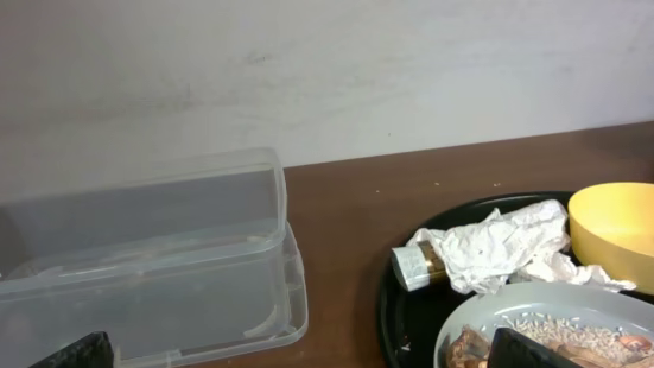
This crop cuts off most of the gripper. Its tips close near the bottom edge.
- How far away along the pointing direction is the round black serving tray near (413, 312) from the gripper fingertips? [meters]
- 0.184 m
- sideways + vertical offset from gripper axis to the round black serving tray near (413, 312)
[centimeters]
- Right: 9.2 cm, then down: 14.4 cm
